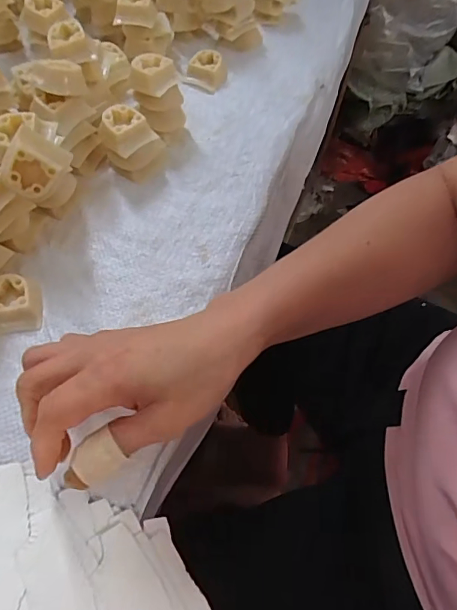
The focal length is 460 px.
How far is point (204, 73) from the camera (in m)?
0.452
